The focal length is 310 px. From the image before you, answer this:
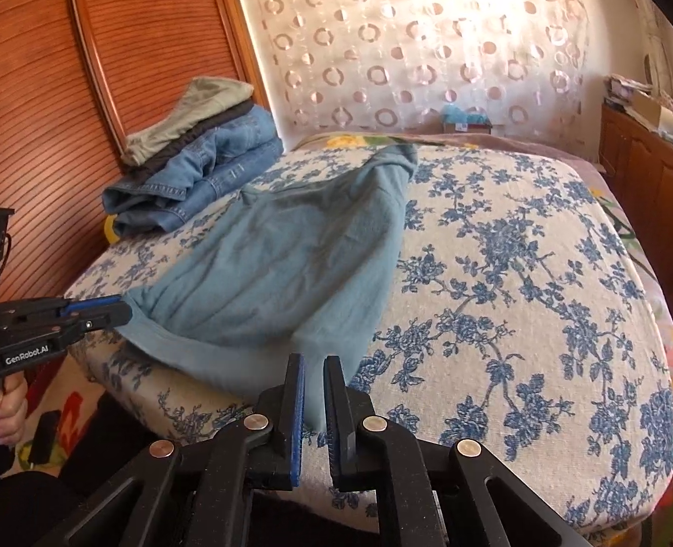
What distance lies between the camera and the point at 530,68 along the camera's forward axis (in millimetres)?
1300

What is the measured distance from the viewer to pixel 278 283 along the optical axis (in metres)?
0.24

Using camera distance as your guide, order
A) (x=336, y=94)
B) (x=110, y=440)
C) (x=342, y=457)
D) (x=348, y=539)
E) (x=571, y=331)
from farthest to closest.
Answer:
(x=336, y=94), (x=110, y=440), (x=571, y=331), (x=348, y=539), (x=342, y=457)

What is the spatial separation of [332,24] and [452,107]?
99.3 cm

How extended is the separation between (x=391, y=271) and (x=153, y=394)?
200 millimetres

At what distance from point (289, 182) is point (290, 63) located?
2048 millimetres

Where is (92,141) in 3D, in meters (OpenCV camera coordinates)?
(-0.733, -0.421, 0.651)

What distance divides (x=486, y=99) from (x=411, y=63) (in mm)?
539

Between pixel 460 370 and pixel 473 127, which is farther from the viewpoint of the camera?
pixel 473 127

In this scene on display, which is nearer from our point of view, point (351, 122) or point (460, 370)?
point (460, 370)

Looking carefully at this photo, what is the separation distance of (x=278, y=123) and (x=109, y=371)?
96.83 inches

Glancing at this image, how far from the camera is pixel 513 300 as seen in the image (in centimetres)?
19.5

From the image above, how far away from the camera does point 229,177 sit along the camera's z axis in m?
0.42

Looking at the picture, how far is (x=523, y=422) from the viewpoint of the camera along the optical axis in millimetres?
130

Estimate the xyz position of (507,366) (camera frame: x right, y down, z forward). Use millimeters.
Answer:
(104, 55, 158)

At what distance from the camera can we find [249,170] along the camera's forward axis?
17.76 inches

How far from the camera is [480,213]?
0.28 meters

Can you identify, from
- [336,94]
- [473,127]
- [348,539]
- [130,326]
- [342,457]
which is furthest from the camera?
[336,94]

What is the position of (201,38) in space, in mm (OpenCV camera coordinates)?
(-526, -976, 888)

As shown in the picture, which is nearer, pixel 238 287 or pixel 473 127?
pixel 238 287

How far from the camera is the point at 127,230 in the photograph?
0.39m

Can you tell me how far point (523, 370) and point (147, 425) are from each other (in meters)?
0.27

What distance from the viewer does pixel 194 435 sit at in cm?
15.7
